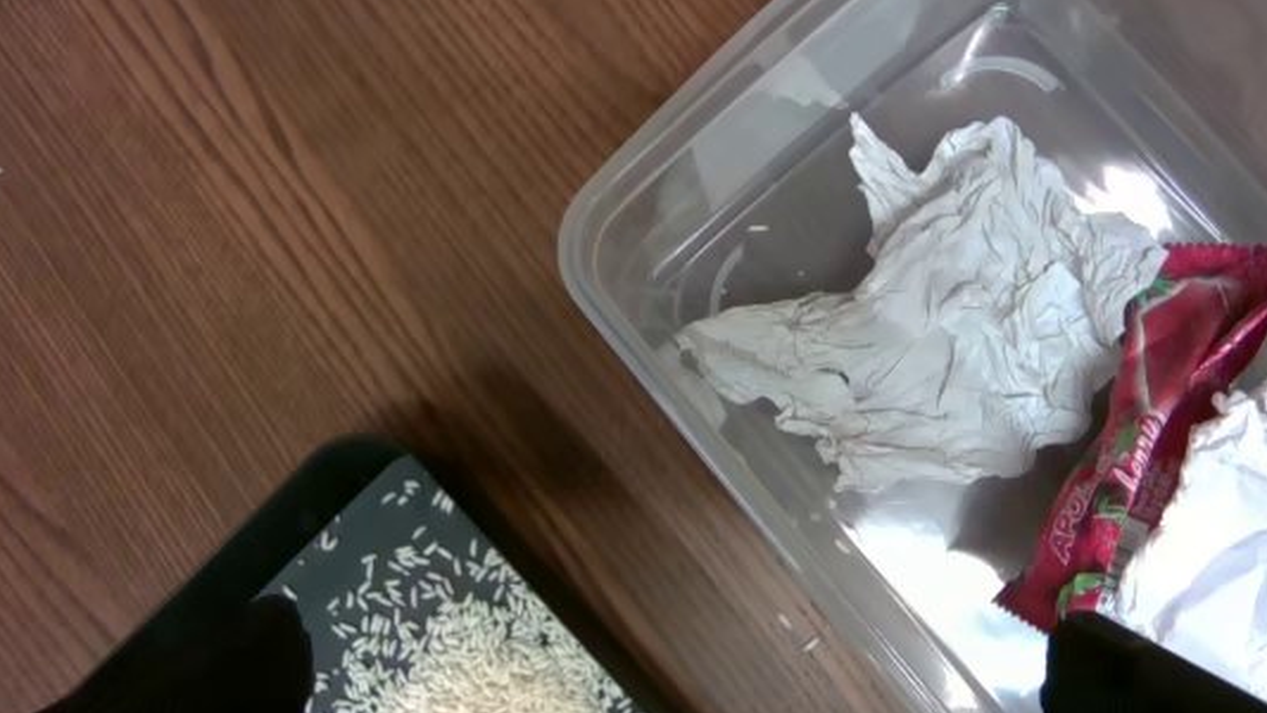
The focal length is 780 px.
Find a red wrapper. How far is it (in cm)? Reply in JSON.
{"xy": [1142, 414], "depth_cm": 21.8}
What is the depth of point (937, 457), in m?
0.245
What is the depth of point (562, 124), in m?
0.286
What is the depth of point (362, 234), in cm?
29.0
